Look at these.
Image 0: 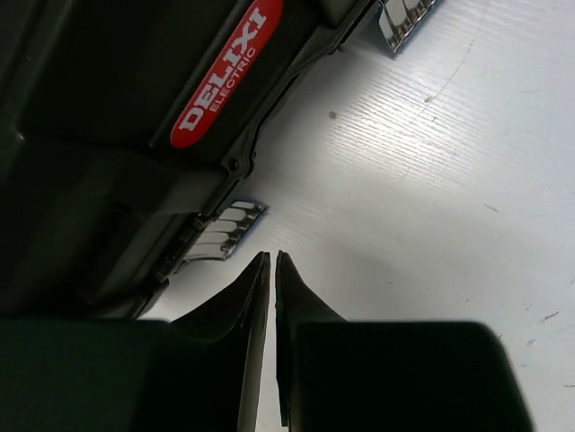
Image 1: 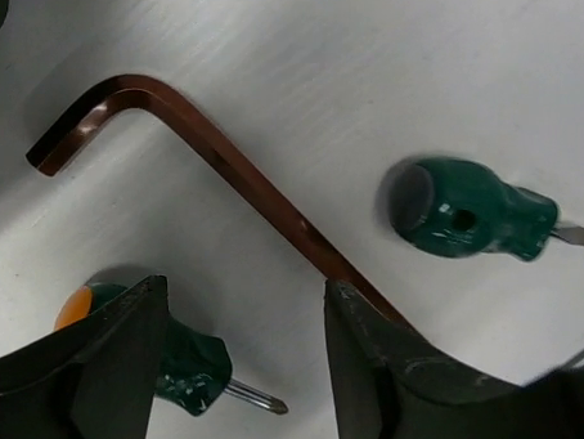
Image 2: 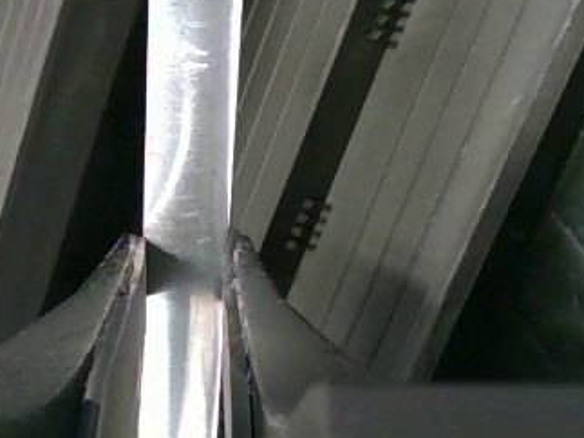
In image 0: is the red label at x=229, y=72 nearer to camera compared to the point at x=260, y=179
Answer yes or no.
yes
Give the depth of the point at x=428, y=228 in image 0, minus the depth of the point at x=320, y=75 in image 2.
6.0 centimeters
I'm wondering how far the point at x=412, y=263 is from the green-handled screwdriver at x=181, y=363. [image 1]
approx. 9.6 centimeters
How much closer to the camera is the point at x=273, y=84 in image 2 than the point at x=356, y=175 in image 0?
5.6 centimeters
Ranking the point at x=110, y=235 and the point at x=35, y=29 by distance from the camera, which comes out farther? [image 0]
the point at x=110, y=235
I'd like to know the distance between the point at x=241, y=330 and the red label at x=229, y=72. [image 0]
approx. 12.3 centimeters
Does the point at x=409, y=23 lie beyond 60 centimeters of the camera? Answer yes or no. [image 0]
no
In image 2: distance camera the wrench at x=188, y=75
approx. 12.5 centimeters
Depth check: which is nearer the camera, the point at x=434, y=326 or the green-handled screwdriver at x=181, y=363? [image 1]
the green-handled screwdriver at x=181, y=363
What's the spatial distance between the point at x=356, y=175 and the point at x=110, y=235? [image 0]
approx. 19.0 centimeters
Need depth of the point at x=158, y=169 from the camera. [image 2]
approx. 13.1 centimeters
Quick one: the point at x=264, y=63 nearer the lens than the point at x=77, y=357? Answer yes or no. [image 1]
no
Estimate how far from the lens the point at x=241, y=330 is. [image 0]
approx. 7.1 centimeters
